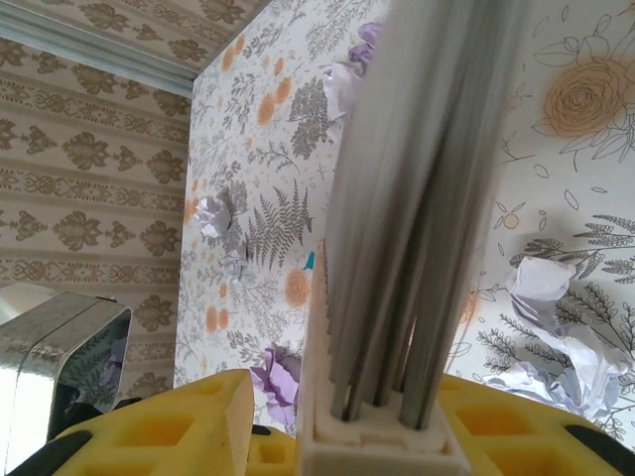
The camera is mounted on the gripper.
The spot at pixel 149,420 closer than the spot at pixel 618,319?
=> Yep
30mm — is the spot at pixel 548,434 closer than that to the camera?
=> Nope
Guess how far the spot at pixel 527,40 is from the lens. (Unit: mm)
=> 242
